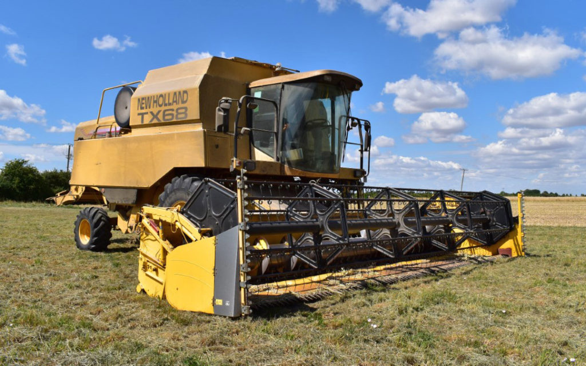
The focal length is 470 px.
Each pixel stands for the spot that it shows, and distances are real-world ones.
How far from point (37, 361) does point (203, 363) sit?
1.04m

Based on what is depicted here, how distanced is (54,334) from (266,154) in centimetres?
391

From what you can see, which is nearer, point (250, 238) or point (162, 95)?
point (250, 238)

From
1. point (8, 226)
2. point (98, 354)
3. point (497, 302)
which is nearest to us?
point (98, 354)

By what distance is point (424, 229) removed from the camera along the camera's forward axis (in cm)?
680

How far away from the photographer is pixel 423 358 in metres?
2.99

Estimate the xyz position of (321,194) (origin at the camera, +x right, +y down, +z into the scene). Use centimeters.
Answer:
(34, 14, 566)

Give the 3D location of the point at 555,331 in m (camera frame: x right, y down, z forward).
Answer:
(2.02, 1.14, 3.58)

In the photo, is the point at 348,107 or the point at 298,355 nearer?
the point at 298,355

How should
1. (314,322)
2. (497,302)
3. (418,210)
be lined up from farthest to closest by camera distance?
(418,210), (497,302), (314,322)

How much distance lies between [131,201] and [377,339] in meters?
5.64

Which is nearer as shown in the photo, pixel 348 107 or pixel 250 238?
pixel 250 238

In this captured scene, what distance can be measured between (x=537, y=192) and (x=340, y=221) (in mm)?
65863

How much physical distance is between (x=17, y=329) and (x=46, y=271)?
2.79 meters

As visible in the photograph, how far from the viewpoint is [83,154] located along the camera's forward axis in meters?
8.92

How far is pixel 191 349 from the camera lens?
3.17m

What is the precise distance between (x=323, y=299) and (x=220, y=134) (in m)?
3.12

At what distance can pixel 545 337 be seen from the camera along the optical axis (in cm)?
343

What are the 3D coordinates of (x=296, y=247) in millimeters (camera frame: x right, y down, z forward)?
(35, 610, 4410)

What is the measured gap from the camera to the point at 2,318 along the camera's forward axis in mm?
3787

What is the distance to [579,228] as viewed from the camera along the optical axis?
50.4 ft

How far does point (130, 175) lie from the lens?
769cm

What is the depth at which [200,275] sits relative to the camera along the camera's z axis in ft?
13.1
